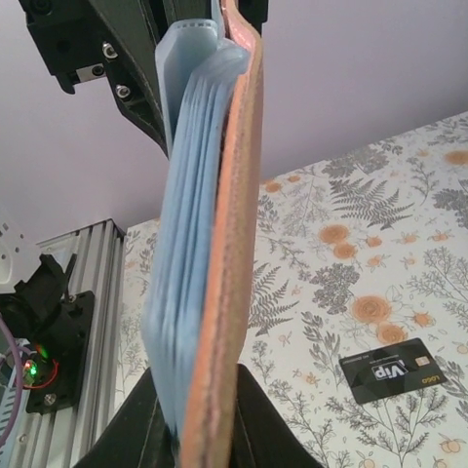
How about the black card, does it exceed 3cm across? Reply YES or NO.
YES.

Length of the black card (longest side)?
Around 8.5cm.

